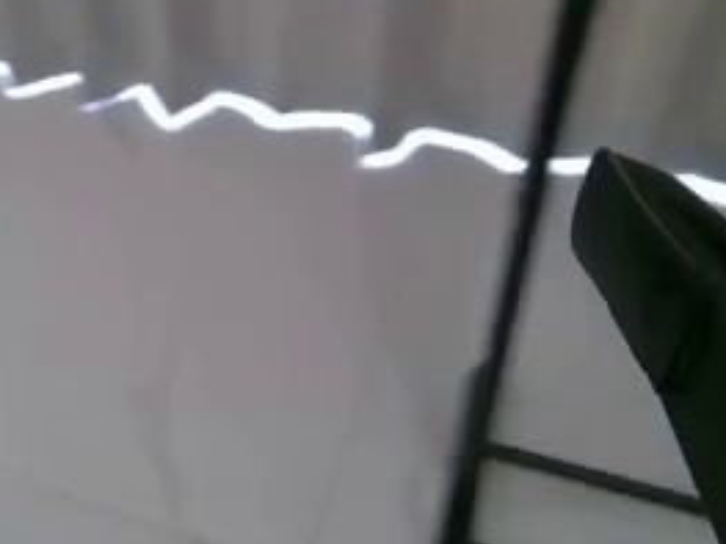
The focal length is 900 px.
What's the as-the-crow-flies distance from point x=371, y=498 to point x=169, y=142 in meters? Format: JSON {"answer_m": 0.78}
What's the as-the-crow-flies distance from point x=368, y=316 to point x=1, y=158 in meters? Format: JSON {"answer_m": 0.73}
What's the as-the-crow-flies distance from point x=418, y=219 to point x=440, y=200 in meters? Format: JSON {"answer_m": 0.06}
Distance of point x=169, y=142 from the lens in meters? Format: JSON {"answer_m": 1.60}
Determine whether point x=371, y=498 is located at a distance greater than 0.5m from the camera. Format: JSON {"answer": true}
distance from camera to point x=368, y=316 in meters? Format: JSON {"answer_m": 1.34}
